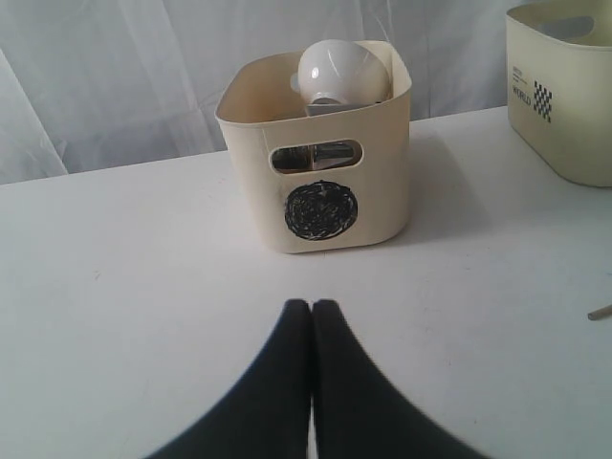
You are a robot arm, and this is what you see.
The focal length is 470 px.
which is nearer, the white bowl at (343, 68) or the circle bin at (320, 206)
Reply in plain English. Between the white bowl at (343, 68) and the circle bin at (320, 206), the one more in the foreground is the circle bin.
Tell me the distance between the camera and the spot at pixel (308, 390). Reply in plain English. In this image, the depth of the spot at pixel (308, 390) is roughly 8.9 centimetres.
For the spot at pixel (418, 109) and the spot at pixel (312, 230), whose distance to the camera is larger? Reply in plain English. Looking at the spot at pixel (418, 109) and the spot at pixel (312, 230), the one further back is the spot at pixel (418, 109).
